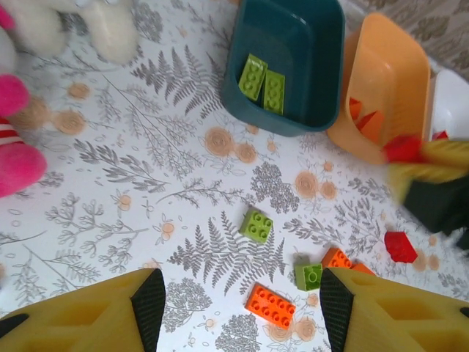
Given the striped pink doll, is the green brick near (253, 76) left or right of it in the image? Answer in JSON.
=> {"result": "right"}
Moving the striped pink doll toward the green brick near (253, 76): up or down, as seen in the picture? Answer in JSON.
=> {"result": "up"}
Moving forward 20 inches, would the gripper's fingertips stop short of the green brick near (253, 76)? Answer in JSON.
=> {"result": false}
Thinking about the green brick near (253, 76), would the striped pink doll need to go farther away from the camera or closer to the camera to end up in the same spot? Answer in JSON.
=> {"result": "farther"}
